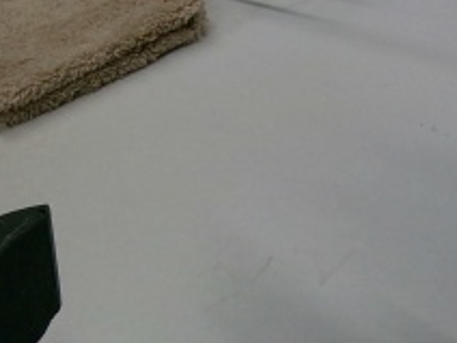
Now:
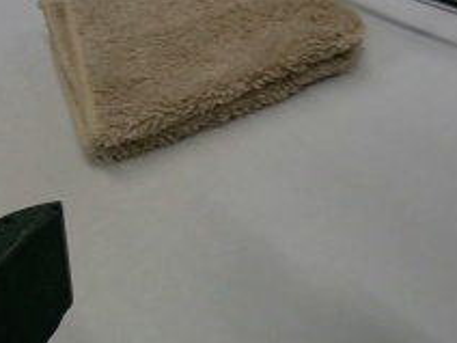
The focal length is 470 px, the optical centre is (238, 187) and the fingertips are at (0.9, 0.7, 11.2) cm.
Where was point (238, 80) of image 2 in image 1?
[99, 50]
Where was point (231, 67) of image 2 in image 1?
[96, 42]
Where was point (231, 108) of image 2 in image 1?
[100, 75]
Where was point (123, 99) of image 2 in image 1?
[10, 75]
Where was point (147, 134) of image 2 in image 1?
[29, 100]
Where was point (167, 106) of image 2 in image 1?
[42, 75]
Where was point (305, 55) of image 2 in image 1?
[153, 25]
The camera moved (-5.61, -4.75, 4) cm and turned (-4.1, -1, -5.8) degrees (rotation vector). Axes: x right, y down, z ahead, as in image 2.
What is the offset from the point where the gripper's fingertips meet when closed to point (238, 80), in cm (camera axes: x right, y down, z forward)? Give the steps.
In image 1: (99, 50)
Lens distortion: small
Without the rotation = (99, 50) rotated by (4.1, 1, 5.8) degrees = (121, 0)
Parallax in x = 121 - 238 = -117 px
Pixels from centre = 121 - 238 = -117 px
Depth = (focal length × move right - pixels from centre × move ahead) / parallax = (470 × (-5.61) - (-117) × 4) / (-117) = (-2636.7 - (-468)) / (-117) = -2168.7 / (-117) = 18.5 cm
Right of the camera = (x - centre x) × depth / focal length = (238 - 238) × 18.5 / 470 = 0.0 cm
Down from the camera = (y - centre y) × depth / focal length = (80 - 187) × 18.5 / 470 = -4.2 cm
From the fingertips = (right, down, depth) - fingertips = (0.0, -4.2, 18.5) - (0.9, 0.7, 11.2) = (-0.9, -4.9, 7.3) cm
Between the fingers? no
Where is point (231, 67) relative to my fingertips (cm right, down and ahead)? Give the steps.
In image 1: (96, 42)
Lens distortion: small
Without the rotation = (96, 42) rotated by (4.1, 1, 5.8) degrees = (119, -9)
Parallax in x = 119 - 231 = -112 px
Pixels from centre = 119 - 238 = -119 px
Depth = (focal length × move right - pixels from centre × move ahead) / parallax = (470 × (-5.61) - (-119) × 4) / (-112) = (-2636.7 - (-476)) / (-112) = -2160.7 / (-112) = 19.3 cm
Right of the camera = (x - centre x) × depth / focal length = (231 - 238) × 19.3 / 470 = -0.3 cm
Down from the camera = (y - centre y) × depth / focal length = (67 - 187) × 19.3 / 470 = -4.9 cm
From the fingertips = (right, down, depth) - fingertips = (-0.3, -4.9, 19.3) - (0.9, 0.7, 11.2) = (-1.2, -5.6, 8.1) cm
Between the fingers? no
